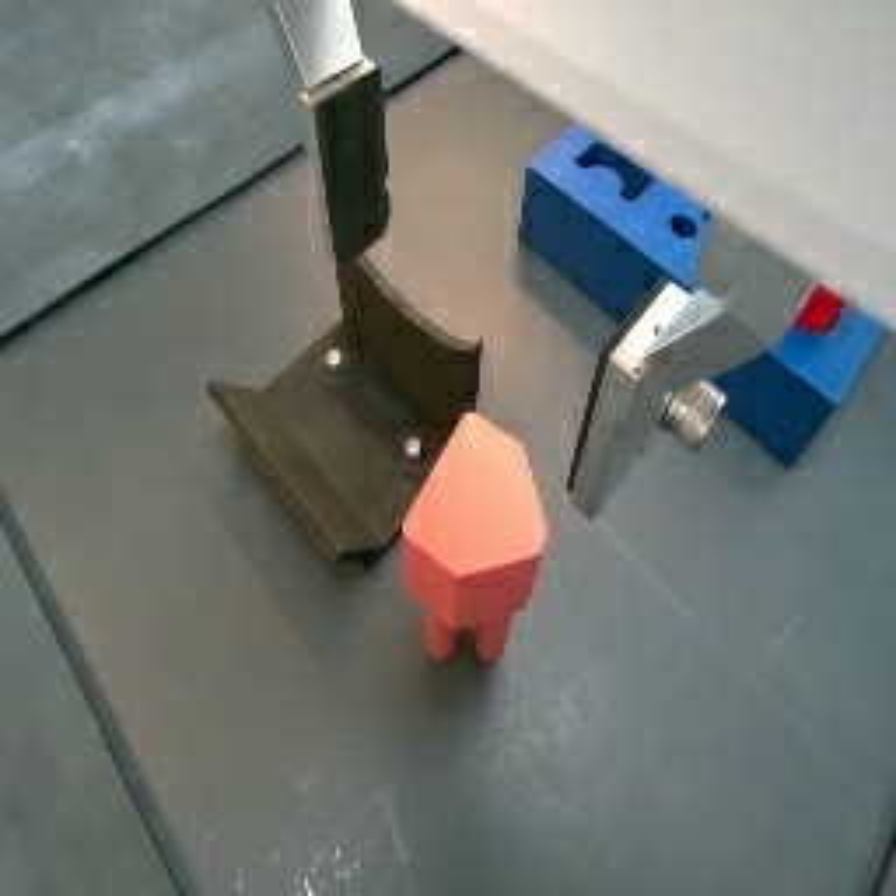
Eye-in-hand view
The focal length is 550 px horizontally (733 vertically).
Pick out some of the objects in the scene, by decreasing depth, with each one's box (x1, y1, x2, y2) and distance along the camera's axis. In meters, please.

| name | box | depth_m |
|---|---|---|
| blue block with holes | [522, 126, 882, 466] | 0.365 |
| black metal bracket | [210, 259, 483, 560] | 0.342 |
| red plastic part | [794, 287, 844, 332] | 0.313 |
| red plastic part | [402, 413, 546, 662] | 0.206 |

